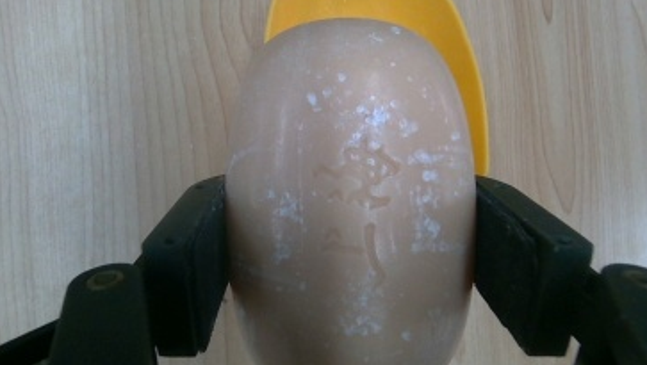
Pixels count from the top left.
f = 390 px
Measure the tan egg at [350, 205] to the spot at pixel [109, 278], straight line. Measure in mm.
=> Somewhere around 45 millimetres.
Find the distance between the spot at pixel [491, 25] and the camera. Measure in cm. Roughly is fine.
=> Looks like 20 centimetres.
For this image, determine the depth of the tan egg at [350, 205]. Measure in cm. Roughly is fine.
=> It's 7 centimetres away.
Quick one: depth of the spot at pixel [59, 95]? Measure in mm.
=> It's roughly 175 millimetres from the lens.
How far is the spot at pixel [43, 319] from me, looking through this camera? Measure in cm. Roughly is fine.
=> Maybe 17 centimetres.
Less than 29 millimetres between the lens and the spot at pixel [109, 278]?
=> No.
